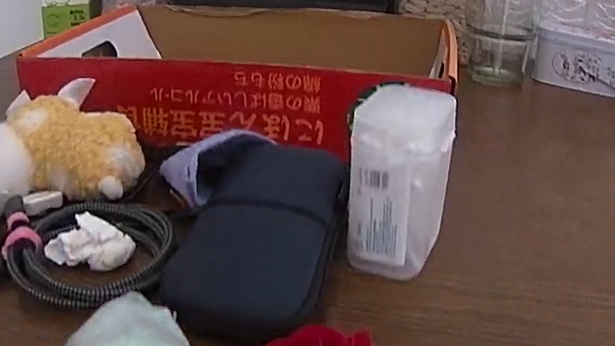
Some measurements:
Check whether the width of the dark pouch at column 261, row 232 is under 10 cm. yes
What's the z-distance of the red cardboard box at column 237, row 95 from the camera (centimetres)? 43.6 cm
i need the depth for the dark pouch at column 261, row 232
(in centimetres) 30.4 cm
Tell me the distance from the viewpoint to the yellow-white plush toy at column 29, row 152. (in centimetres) 37.4 cm
